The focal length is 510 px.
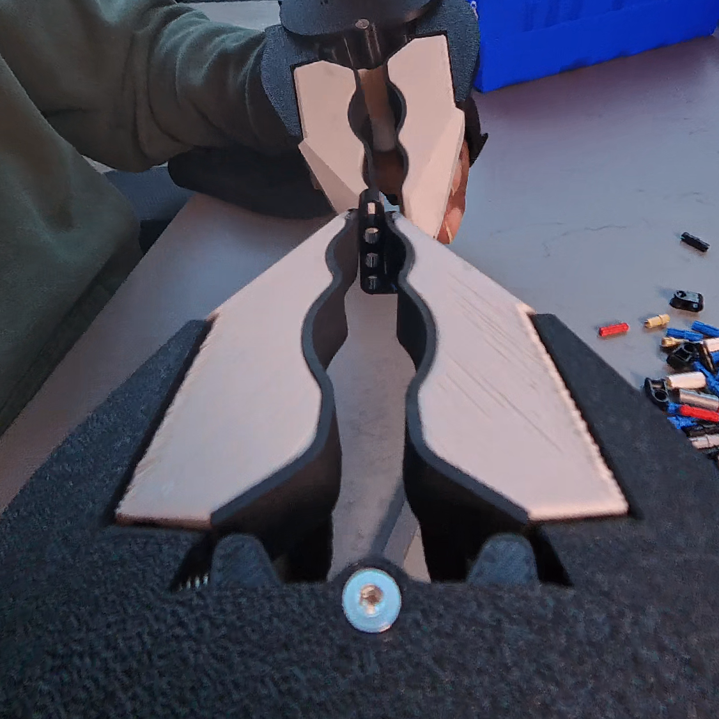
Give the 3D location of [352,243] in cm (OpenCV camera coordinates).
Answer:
(-0.1, -2.9, 12.0)

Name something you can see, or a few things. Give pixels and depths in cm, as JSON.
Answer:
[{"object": "black beam", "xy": [377, 257], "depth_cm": 14.0}]

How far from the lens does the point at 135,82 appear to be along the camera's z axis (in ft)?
1.23

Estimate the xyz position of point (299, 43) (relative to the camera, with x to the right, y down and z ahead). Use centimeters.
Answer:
(-2.6, -13.7, 20.2)

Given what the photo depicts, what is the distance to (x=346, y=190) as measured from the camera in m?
0.17

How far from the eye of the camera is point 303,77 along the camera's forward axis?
196 millimetres

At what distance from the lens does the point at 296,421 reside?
78 mm

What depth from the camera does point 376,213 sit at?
138 millimetres

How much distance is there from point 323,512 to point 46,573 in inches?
1.37

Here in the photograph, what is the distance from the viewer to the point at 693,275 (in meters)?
0.29

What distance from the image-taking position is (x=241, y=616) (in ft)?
0.18

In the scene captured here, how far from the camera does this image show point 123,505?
0.229 feet
